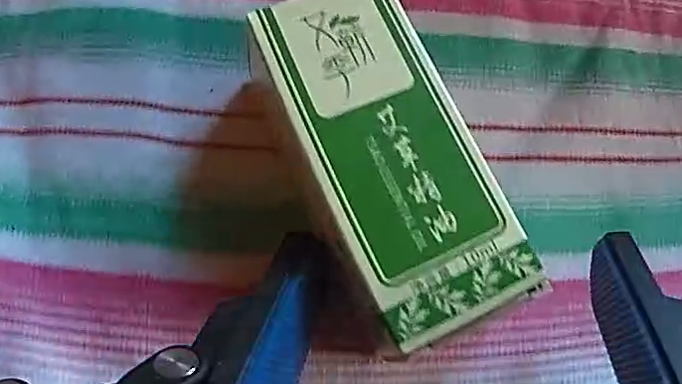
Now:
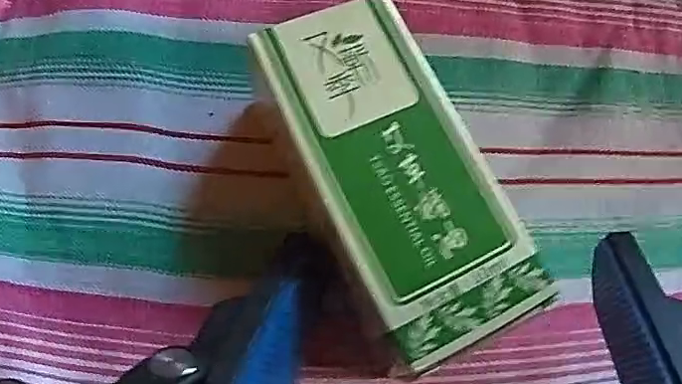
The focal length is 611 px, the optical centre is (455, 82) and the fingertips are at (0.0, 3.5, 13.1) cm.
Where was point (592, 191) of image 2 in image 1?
[586, 169]
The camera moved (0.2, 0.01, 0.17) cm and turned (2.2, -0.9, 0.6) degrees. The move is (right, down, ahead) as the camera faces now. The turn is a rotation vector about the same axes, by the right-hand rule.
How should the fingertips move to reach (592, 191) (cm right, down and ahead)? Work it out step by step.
Same point in image 1: (586, 169)
Lens distortion: small
Without the rotation = (586, 169) rotated by (-2.2, 0.9, -0.6) degrees = (598, 192)
Disparity in x = 598 - 592 = 6 px, too small to triangulate
Depth ~ 14.5 cm
Right of the camera = (x - centre x) * depth / focal length = (592 - 455) * 14.5 / 611 = 3.3 cm
Down from the camera = (y - centre y) * depth / focal length = (191 - 82) * 14.5 / 611 = 2.6 cm
Offset = (right, down, depth) - fingertips = (3.3, 2.6, 14.5) - (0.0, 3.5, 13.1) = (3.3, -0.9, 1.4) cm
Between the fingers? no
